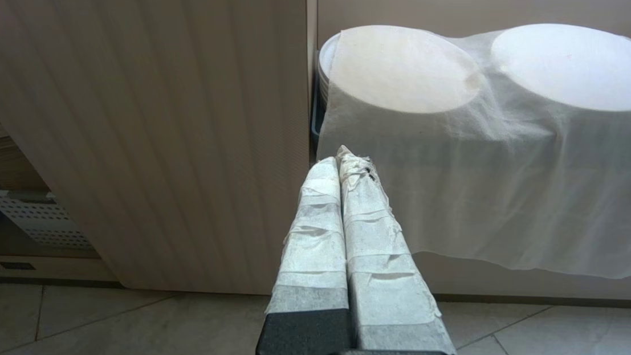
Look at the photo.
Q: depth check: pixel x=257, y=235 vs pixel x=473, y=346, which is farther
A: pixel x=473, y=346
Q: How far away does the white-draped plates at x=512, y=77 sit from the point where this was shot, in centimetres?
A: 51.3 centimeters
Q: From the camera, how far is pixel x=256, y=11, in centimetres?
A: 34.4 centimeters
